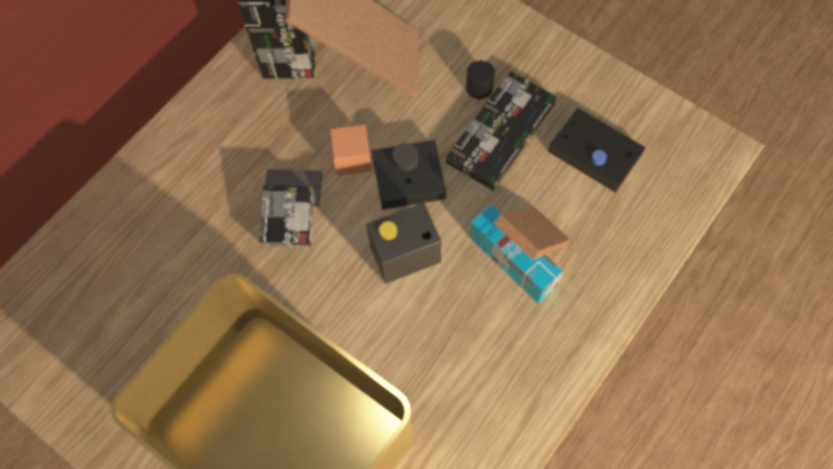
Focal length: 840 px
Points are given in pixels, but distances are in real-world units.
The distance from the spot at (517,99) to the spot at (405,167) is 189 mm.
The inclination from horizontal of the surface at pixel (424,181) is 0 deg.
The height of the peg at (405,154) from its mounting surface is 17 mm.
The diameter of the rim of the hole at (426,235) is 12 mm.
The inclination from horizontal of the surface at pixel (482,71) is 0 deg.
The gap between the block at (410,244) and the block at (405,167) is 32 mm.
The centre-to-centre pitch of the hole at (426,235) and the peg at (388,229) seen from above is 47 mm.
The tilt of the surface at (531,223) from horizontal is 50 deg.
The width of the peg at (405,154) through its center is 33 mm.
